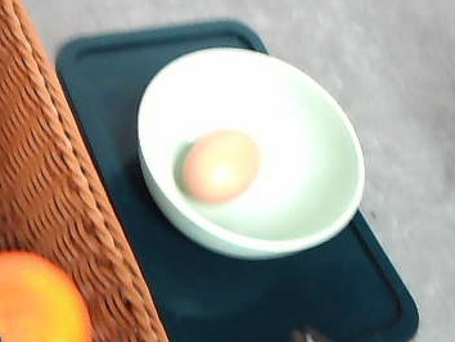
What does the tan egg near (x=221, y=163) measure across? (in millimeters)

49 mm

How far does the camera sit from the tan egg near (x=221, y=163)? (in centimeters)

37.5 cm

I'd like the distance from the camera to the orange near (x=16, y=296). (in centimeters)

25.0 cm

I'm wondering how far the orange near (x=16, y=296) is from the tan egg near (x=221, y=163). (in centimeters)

17.5 cm

